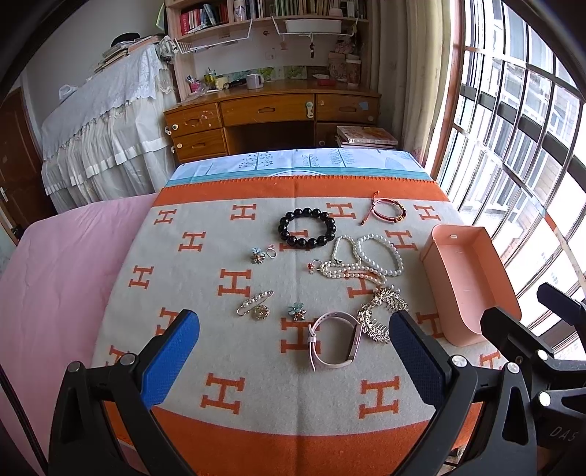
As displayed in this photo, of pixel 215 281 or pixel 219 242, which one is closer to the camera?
pixel 215 281

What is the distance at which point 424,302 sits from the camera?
261mm

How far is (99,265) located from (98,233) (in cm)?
18.2

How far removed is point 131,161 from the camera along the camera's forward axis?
105.6 cm

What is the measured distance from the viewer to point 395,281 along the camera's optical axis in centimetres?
28.8

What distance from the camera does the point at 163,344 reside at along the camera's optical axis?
0.074 m

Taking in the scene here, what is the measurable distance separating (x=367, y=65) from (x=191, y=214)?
1363mm

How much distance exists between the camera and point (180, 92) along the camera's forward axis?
1070 mm

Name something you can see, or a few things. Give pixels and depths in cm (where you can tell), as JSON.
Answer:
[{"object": "pearl pin", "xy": [255, 304], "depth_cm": 27.9}, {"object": "pink watch", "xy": [335, 341], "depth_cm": 24.2}, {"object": "gold hair comb", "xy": [381, 315], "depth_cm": 25.7}, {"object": "red cord bracelet", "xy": [388, 209]}, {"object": "black bead bracelet", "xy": [307, 228]}, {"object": "wooden desk", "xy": [271, 117], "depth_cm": 102.9}]

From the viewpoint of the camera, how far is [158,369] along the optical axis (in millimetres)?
65

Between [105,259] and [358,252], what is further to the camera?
[105,259]

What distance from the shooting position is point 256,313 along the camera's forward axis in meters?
0.268

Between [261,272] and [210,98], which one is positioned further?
[210,98]

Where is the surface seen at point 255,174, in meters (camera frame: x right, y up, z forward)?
(-0.081, 0.169, 0.488)

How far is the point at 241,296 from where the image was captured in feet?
0.945

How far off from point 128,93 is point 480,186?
1860 mm

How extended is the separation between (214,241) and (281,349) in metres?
0.207

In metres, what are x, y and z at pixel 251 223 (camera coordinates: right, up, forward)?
(-0.068, 0.042, 0.378)
